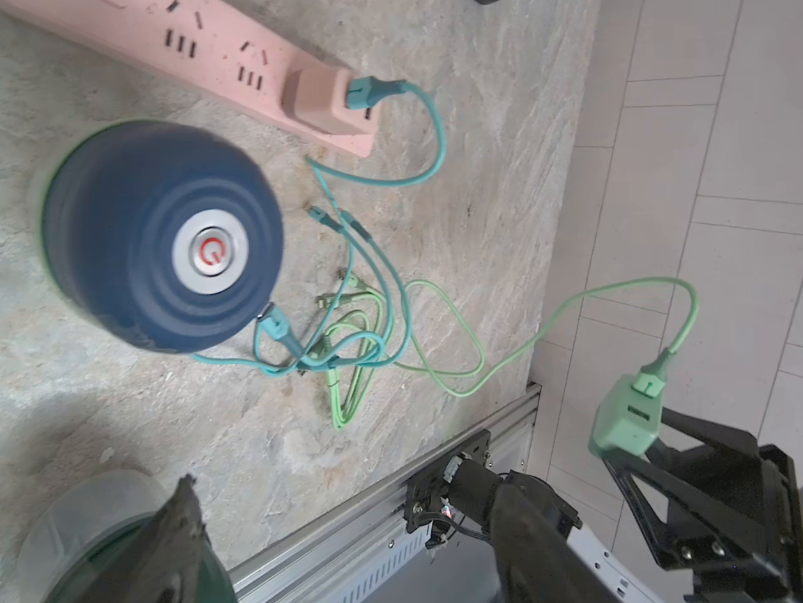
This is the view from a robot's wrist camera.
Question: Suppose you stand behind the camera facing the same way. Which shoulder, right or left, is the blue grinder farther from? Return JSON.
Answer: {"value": "right"}

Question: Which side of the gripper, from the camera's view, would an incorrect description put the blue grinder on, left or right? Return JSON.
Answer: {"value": "right"}

